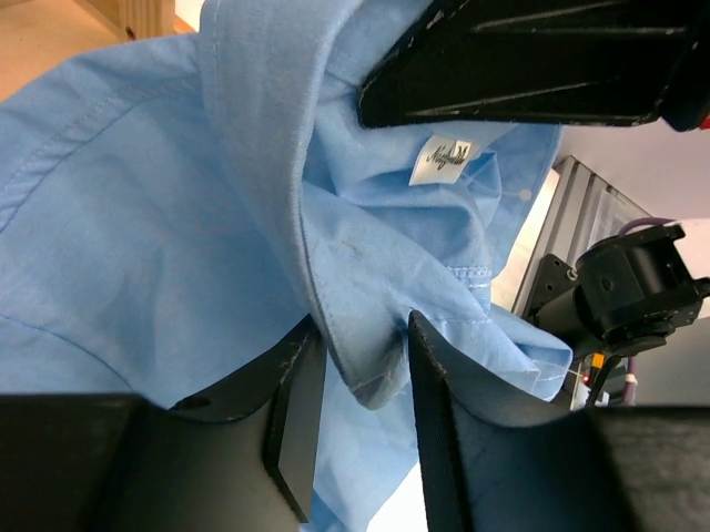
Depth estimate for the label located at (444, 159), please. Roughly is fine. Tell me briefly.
The depth is 14 centimetres.
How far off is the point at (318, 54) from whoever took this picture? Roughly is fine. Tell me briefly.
Roughly 9 centimetres.
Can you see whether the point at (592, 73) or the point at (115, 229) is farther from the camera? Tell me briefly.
The point at (115, 229) is deeper.
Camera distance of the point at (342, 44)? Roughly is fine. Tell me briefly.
It's about 11 centimetres away.
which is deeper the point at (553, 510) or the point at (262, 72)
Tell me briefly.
The point at (262, 72) lies farther out.
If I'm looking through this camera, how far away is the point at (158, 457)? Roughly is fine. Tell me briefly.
The camera is 4 centimetres from the point at (158, 457).
